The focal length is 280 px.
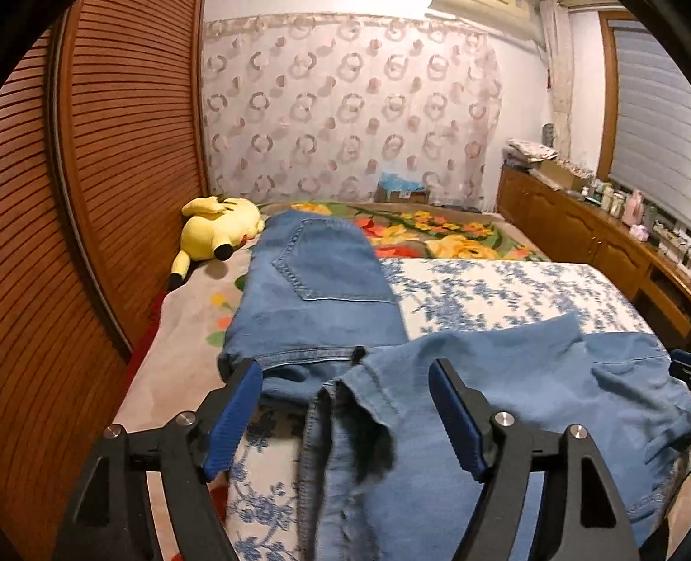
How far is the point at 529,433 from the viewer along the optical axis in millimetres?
60

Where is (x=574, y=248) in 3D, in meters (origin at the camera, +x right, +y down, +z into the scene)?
(1.346, -0.207, 1.253)

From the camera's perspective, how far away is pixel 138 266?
595mm

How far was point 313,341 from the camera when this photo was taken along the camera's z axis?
0.678 feet

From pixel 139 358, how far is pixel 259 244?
1.632ft

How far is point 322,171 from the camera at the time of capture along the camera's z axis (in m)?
1.864

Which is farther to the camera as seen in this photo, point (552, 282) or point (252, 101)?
point (252, 101)

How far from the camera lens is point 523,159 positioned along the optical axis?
162.9 centimetres

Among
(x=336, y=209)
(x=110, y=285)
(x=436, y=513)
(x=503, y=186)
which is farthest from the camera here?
(x=503, y=186)

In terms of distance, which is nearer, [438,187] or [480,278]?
[480,278]

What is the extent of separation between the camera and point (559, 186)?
1.363 metres

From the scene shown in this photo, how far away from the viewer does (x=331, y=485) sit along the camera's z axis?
0.391ft

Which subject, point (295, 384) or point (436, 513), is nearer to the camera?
point (436, 513)

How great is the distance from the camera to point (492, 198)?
2.034 meters

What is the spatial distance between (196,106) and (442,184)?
1.718 meters

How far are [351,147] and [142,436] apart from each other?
6.525 feet

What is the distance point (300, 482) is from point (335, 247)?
0.253 metres

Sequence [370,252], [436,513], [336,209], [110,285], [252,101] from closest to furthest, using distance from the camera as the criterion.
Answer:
[436,513] → [370,252] → [110,285] → [336,209] → [252,101]

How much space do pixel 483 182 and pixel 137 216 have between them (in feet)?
7.328

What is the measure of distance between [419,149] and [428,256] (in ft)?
4.054

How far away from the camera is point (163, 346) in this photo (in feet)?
1.820

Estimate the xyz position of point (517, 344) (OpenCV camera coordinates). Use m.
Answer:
(0.153, 0.055, 0.213)

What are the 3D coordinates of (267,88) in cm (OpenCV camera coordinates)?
(-51.8, -129.3, 151.7)
